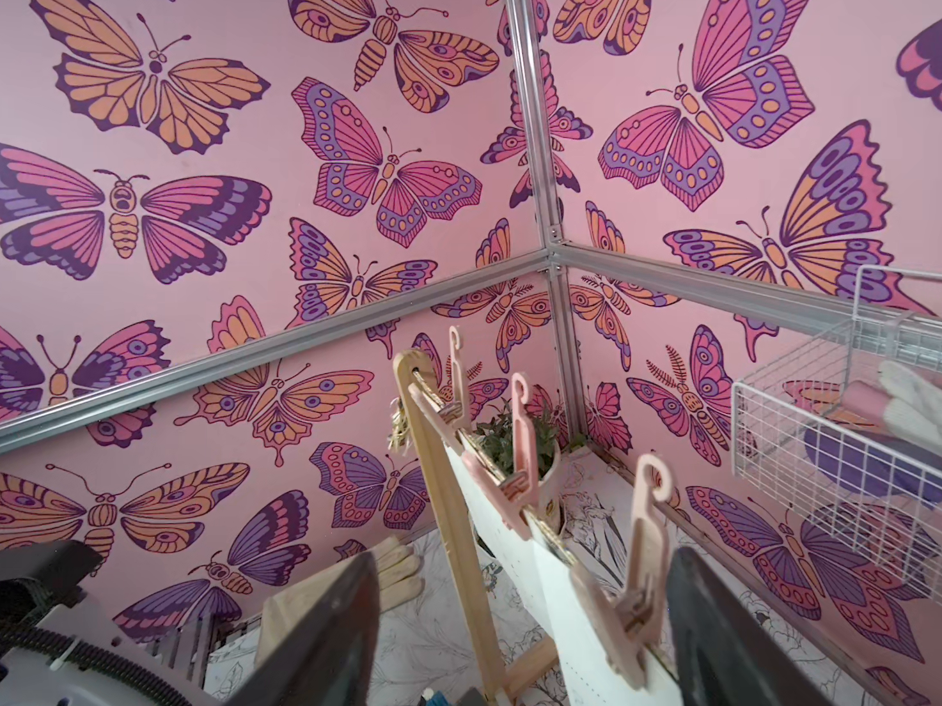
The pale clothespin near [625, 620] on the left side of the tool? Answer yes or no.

no

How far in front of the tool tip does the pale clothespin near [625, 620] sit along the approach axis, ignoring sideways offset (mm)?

~23 millimetres

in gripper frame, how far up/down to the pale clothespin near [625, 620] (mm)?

down 52 millimetres

